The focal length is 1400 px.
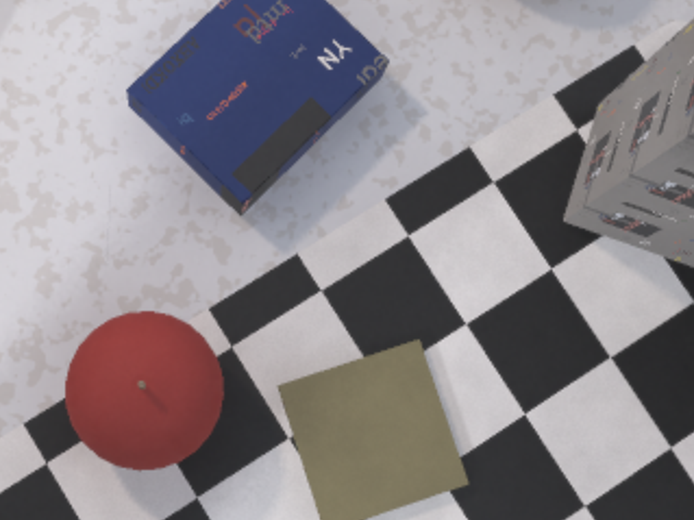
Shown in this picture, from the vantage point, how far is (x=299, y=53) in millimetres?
566

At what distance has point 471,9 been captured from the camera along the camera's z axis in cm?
60.6

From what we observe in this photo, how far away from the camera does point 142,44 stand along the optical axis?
0.588 m

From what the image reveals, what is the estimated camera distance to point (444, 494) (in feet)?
1.875

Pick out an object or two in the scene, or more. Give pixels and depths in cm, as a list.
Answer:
- box (257,83): 56.2 cm
- tile (373,436): 56.6 cm

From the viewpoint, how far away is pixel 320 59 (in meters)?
0.567

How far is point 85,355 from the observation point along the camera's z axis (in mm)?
519

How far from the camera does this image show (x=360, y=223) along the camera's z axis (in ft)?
1.918
